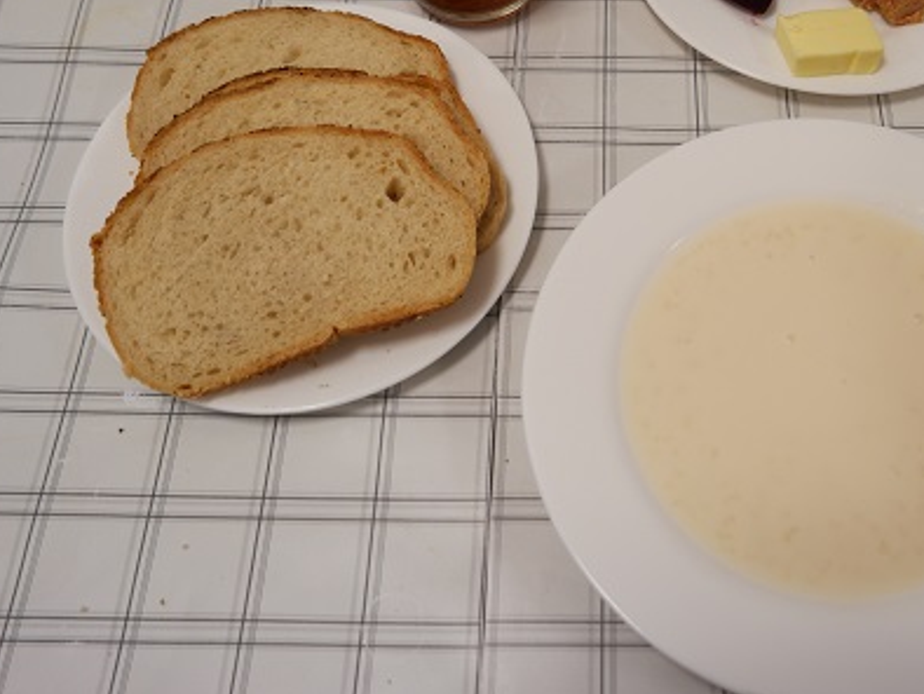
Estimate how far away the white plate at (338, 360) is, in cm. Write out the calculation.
Opposite edges: (66, 205), (539, 205)
Physical span ≈ 19.7 cm
Apparent span = 539 - 66 = 473 px
Focal length ≈ 1010 px
Depth = focal length · physical span / apparent span = 1010 · 19.7 / 473 = 42.1 cm
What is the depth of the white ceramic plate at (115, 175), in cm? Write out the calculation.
Opposite edges: (66, 205), (539, 205)
Physical span ≈ 19.7 cm
Apparent span = 539 - 66 = 473 px
Depth = focal length · physical span / apparent span = 1010 · 19.7 / 473 = 42.1 cm
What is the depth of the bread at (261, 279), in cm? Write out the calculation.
Opposite edges: (107, 338), (468, 201)
Physical span ≈ 14.8 cm
Apparent span = √((468 - 107)² + (338 - 201)²) = 386 px
Depth = focal length · physical span / apparent span = 1010 · 14.8 / 386 = 38.7 cm
